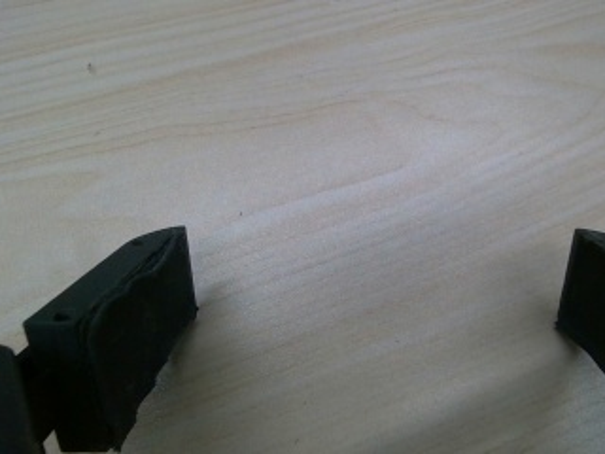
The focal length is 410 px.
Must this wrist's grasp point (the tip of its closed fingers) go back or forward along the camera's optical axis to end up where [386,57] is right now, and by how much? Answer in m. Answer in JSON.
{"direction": "forward", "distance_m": 0.026}

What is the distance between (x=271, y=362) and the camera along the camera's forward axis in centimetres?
9.8

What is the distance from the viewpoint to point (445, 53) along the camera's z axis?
13.7 cm

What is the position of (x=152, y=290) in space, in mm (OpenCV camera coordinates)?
(-27, 12, 78)

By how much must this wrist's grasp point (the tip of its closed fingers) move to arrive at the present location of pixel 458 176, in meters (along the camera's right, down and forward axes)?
(0.025, -0.022, 0.003)

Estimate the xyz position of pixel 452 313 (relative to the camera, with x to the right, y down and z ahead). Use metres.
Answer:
(0.038, 0.021, 0.099)

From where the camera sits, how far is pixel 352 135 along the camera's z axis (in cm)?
12.5

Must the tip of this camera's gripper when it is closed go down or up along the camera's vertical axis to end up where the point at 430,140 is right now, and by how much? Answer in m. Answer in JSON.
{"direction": "up", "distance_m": 0.034}

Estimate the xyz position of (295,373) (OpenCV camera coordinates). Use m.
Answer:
(-0.001, 0.034, 0.097)

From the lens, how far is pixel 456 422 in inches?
3.49

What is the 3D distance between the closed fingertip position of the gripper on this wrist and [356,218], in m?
0.011

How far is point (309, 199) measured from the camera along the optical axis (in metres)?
0.117

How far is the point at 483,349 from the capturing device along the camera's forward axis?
9.5 cm

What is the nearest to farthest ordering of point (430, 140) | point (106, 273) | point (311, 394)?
point (106, 273) < point (311, 394) < point (430, 140)

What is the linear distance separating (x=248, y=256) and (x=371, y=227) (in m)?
0.034

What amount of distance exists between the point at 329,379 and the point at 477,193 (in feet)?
0.213

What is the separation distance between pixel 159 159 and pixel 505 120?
107 mm

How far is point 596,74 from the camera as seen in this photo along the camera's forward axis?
128mm

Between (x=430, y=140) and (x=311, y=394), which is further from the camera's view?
(x=430, y=140)

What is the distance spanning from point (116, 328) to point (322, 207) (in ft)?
0.206

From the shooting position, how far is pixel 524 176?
0.373ft

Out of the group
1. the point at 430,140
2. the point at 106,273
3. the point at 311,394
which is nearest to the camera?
the point at 106,273

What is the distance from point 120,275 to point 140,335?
1.1 centimetres

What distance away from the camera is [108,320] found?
0.066m

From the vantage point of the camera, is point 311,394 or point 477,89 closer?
point 311,394

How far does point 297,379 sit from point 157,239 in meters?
0.044

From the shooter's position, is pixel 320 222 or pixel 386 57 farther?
pixel 386 57
